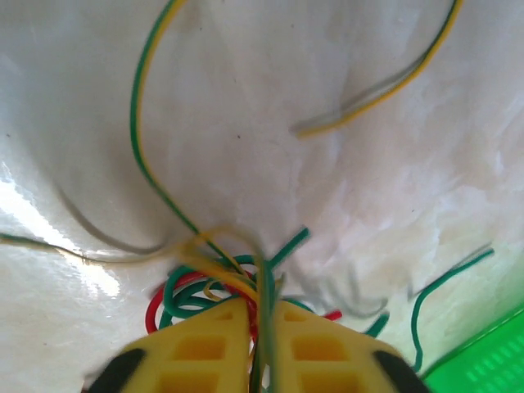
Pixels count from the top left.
Prompt: Say the move that gets the fingers lined up with the green basket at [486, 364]. Use cm. Return JSON. Positive means right and down.
Response: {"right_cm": 15.9, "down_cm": 13.0}

Prompt: what's the forward distance to the green basket from the fingertips along the tool axis
Use cm. Return JSON.
Response: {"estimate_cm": 8.1}

